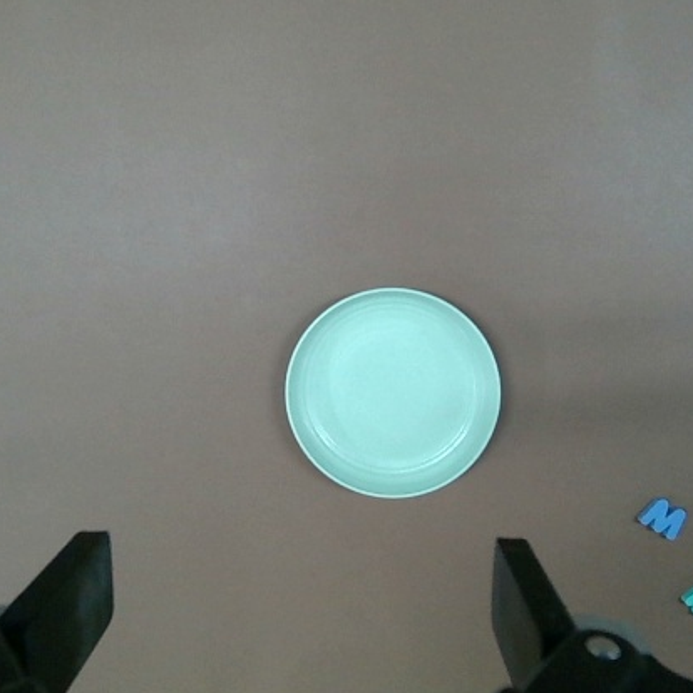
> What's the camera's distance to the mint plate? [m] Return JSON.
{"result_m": 0.624}
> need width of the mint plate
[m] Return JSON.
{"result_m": 0.200}
